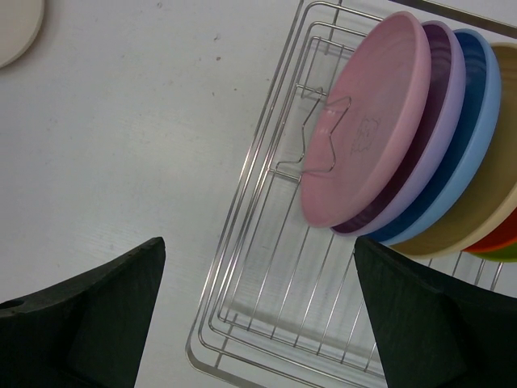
Prompt: Right or left: which way to slide the gripper toward the pink plate at (367,129)?
Response: right

Prompt: How far ahead along the tool axis is the pink plate at (367,129) from the TCP? Give it in cm. Just the number.
Response: 15.1

Prompt: Could you work out how far sideways the hand must move to line up with the lavender plate at (452,89)? Give it in cm.
Response: right by 12.6

Prompt: How far does the hand have to reach forward to get level with the lavender plate at (452,89)? Give it in cm. Just the number.
Response: 10.4

